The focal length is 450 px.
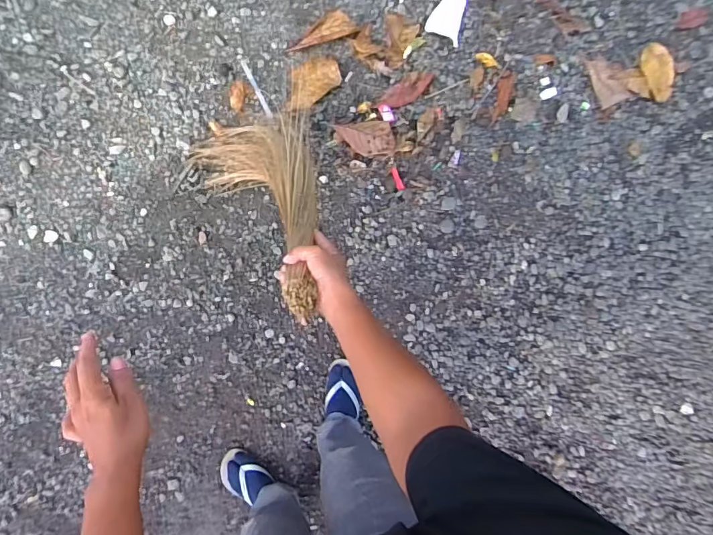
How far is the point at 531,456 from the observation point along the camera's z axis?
1.29 metres

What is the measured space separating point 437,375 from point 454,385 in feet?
0.18

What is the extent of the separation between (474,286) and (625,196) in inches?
21.30

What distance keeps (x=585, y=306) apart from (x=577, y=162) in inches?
16.79

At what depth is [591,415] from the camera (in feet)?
4.34

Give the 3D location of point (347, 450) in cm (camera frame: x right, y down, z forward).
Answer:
(-1.7, 34.8, 86.4)

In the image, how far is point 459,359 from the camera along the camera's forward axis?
50.24 inches

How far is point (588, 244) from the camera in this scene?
4.367 feet

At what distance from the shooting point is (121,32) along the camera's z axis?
47.78 inches

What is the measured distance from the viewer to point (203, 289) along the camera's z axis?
121.4 cm

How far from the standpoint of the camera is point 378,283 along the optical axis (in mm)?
1257

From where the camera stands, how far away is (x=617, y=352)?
1346mm

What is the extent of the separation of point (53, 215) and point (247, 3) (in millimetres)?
773

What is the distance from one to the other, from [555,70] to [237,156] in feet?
3.11

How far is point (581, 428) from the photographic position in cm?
132.1

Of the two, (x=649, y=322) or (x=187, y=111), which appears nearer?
(x=187, y=111)

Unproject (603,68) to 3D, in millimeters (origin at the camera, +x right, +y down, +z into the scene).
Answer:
(717, -577, 1320)

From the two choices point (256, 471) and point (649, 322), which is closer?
point (256, 471)

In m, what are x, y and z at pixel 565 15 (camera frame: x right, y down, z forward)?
(0.615, -0.741, 1.336)

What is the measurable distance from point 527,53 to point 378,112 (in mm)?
487
